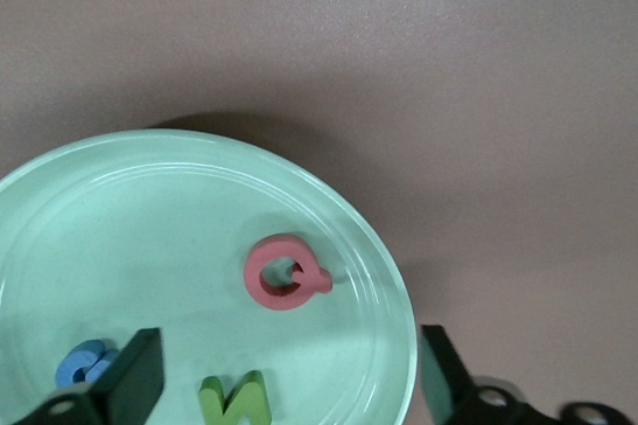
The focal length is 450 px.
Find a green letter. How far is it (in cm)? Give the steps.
Location: (246, 399)
Edges: (201, 411), (267, 402)
Span in pixels = √((267 - 201)² + (411 - 402)²) = 67 px
True span ≈ 3.1 cm
Distance from the camera = focal length × true span / span in pixels = 450 × 3.1 / 67 = 20.8 cm
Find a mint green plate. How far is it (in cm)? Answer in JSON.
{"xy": [125, 232], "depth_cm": 19.3}
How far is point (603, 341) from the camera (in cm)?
21.7
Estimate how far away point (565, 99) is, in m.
0.19
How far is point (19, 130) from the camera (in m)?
0.18
